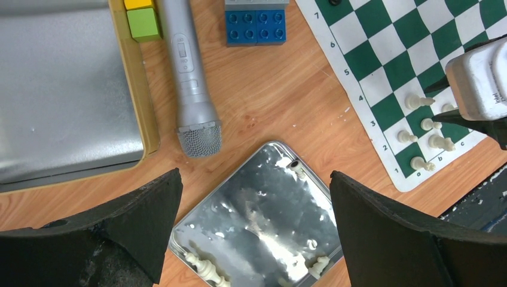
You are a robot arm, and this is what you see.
Tell me which is closer to the gripper: the green-and-white checkered board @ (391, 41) or the blue block @ (240, 19). Reply in plain English.
Answer:
Go with the blue block.
To get my fingers lined up with the shiny silver tray @ (259, 227), which way and how far do I move sideways? In cm, please. Reply in plain English.
Answer:
Maybe 0.3 centimetres to the right.
Project the fingertip-to-shiny silver tray @ (259, 227) vector onto the approach axis: how long is it? In cm, please. Reply in plain English.
Answer:
About 4.5 centimetres along the axis.
